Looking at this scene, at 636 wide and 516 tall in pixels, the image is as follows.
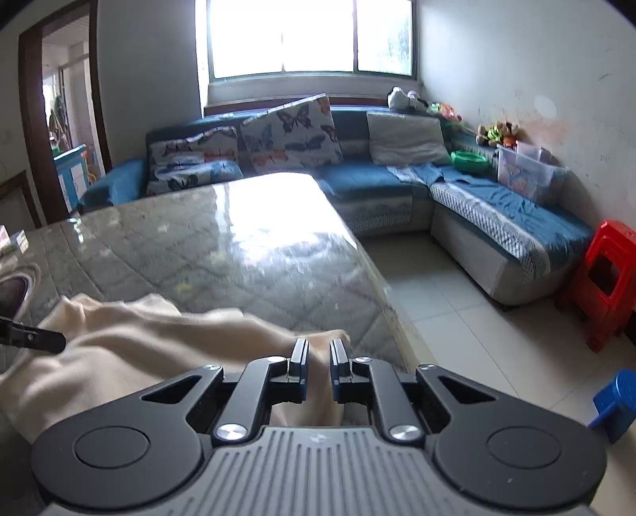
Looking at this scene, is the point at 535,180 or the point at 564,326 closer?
the point at 564,326

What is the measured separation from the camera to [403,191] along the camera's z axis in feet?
4.812

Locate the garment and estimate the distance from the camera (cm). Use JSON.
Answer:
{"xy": [159, 341], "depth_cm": 16.4}

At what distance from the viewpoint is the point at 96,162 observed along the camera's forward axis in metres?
2.912

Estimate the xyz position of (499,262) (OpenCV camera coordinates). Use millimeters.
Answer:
(750, -50, 1057)

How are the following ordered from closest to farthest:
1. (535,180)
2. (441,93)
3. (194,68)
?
(535,180) < (194,68) < (441,93)

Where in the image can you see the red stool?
(608, 278)

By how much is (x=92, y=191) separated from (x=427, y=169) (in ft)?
6.138

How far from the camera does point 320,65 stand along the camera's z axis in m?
2.195

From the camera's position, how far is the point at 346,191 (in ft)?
4.696

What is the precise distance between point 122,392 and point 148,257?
0.731 feet

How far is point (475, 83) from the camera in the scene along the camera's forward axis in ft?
5.414

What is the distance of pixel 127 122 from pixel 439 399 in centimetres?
228.2

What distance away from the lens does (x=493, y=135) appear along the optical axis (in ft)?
5.083

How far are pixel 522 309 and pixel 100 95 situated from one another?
2.870 meters

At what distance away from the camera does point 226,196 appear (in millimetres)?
477

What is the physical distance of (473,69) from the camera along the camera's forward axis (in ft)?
5.244

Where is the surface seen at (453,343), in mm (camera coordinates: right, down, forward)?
(509, 260, 1016)

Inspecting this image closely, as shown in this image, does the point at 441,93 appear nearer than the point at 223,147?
No
